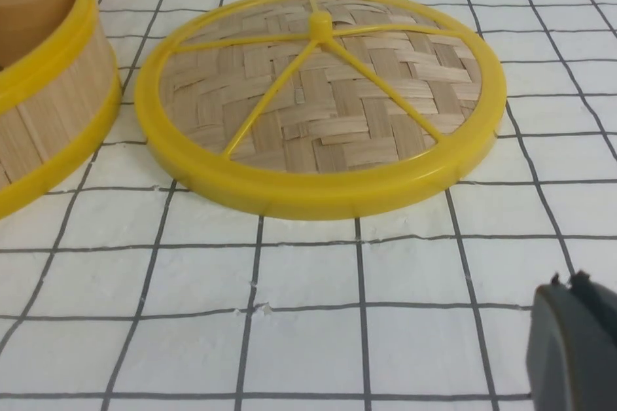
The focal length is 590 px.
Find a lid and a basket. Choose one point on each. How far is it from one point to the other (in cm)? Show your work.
Lid: pixel (320, 81), depth ~ 33.9 cm
Basket: pixel (9, 122), depth ~ 29.0 cm
Gap in the image plane ~ 15.4 cm
Depth gap = 33.9 - 29.0 = 4.9 cm
Distance = sqrt(gap in the image plane**2 + depth gap**2) = sqrt(15.4**2 + 4.9**2) = 16.2 cm
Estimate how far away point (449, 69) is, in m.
0.359
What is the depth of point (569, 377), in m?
0.094
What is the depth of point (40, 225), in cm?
30.6
